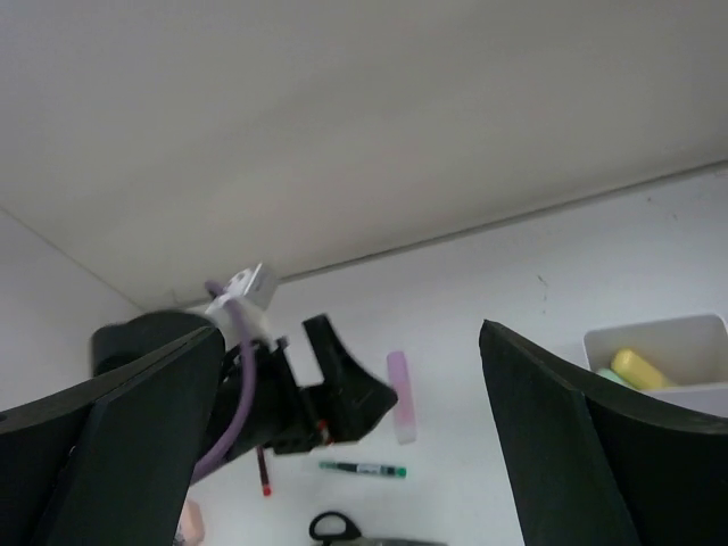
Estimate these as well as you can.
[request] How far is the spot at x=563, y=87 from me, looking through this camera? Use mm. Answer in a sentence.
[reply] The camera is separated from the spot at x=563, y=87 by 537 millimeters.
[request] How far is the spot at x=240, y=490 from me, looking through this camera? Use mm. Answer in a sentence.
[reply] The camera is separated from the spot at x=240, y=490 by 577 millimeters.
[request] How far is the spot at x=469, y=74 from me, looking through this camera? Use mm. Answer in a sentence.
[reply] The camera is separated from the spot at x=469, y=74 by 540 millimeters.
